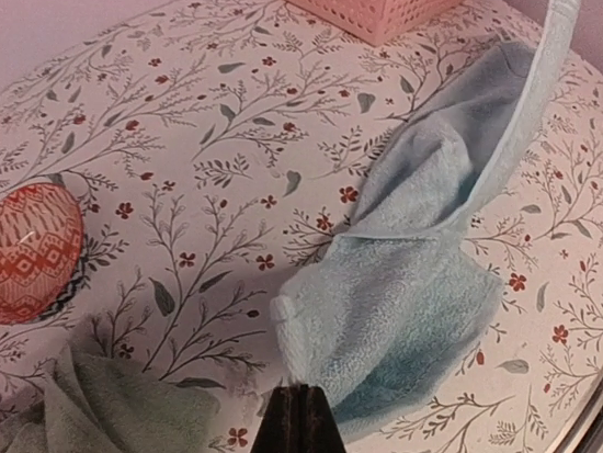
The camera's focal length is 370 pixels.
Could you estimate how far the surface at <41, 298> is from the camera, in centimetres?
24.9 centimetres, roughly.
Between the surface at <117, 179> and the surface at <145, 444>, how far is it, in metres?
Just about 0.234 metres.
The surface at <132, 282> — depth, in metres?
Approximately 0.274 metres.
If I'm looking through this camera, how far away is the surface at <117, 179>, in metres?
About 0.321 metres.
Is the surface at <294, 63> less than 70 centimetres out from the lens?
yes
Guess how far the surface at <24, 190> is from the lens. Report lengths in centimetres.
Depth: 24.9 centimetres.
